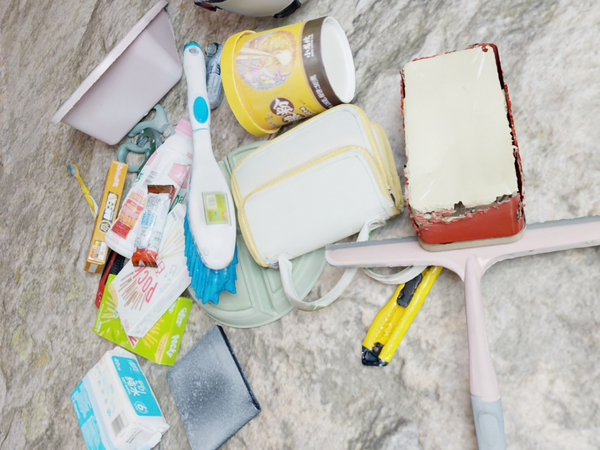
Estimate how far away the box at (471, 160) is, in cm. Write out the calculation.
Edges: (448, 52), (471, 247)
Actual span ≈ 16.3 cm
Span in pixels = √((471 − 448)² + (247 − 52)²) = 196 px
Focal length ≈ 570 px
Distance from the camera = focal length × actual span / span in pixels = 570 × 16.3 / 196 = 47.4 cm
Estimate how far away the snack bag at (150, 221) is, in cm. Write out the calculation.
Edges: (162, 185), (143, 266)
Actual span ≈ 10.2 cm
Span in pixels = √((162 − 143)² + (266 − 185)²) = 83 px
Distance from the camera = focal length × actual span / span in pixels = 570 × 10.2 / 83 = 70.0 cm
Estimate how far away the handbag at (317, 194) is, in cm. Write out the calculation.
Edges: (248, 250), (396, 168)
Actual span ≈ 16.6 cm
Span in pixels = √((396 − 248)² + (250 − 168)²) = 169 px
Distance from the camera = focal length × actual span / span in pixels = 570 × 16.6 / 169 = 56.0 cm
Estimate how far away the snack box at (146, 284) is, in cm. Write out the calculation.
Edges: (184, 204), (128, 336)
Actual span ≈ 17.7 cm
Span in pixels = √((184 − 128)² + (336 − 204)²) = 143 px
Distance from the camera = focal length × actual span / span in pixels = 570 × 17.7 / 143 = 70.6 cm
